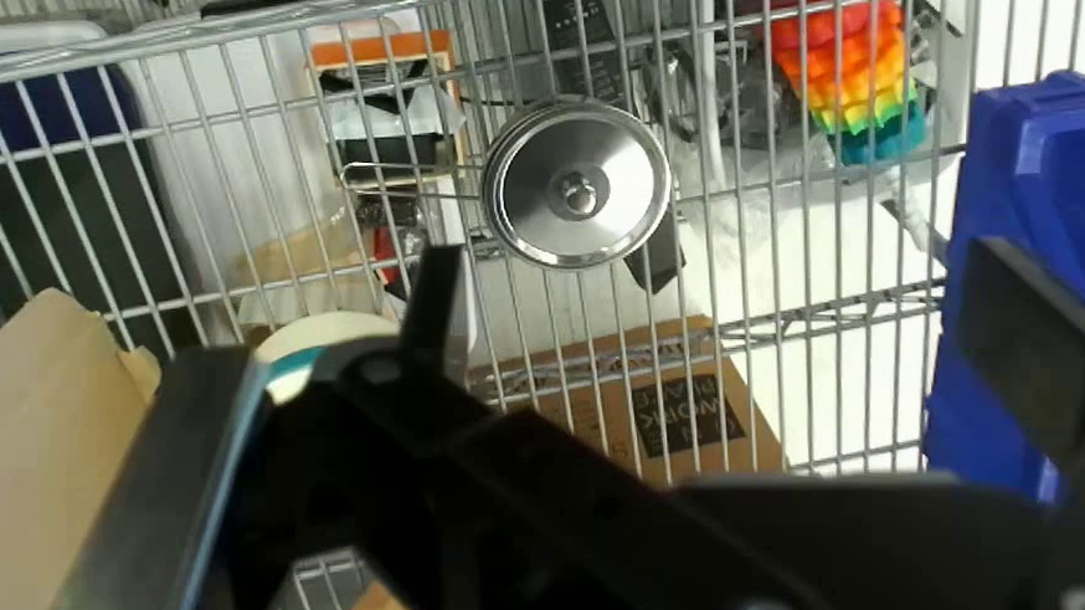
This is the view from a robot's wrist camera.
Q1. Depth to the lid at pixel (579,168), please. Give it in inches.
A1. ~19.2 inches.

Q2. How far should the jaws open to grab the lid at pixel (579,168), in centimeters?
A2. ~10.5 centimeters.

